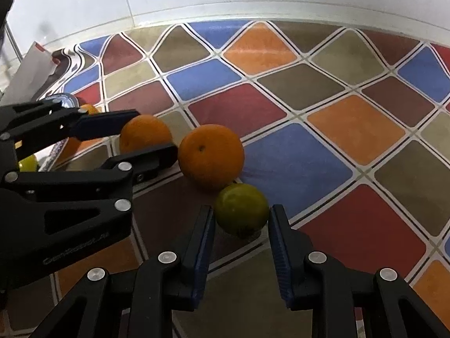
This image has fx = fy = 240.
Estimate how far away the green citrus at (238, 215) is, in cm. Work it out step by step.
Physical size ~ 2.7 cm
Edges: (230, 234), (252, 185)
Apparent size = sqrt((252 - 230)**2 + (234 - 185)**2) = 54 px
Depth = focal length * physical size / apparent size = 240 * 2.7 / 54 = 12.0 cm
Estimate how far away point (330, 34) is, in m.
0.252
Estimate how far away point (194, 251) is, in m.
0.080
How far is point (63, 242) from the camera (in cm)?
6.7
